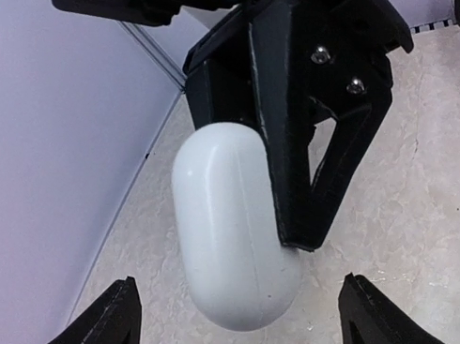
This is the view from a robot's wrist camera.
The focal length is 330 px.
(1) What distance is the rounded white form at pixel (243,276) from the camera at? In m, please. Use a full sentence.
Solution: Looking through the camera, the rounded white form at pixel (243,276) is about 0.086 metres away.
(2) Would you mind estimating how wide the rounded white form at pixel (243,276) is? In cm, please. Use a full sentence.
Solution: The breadth of the rounded white form at pixel (243,276) is about 2.9 centimetres.
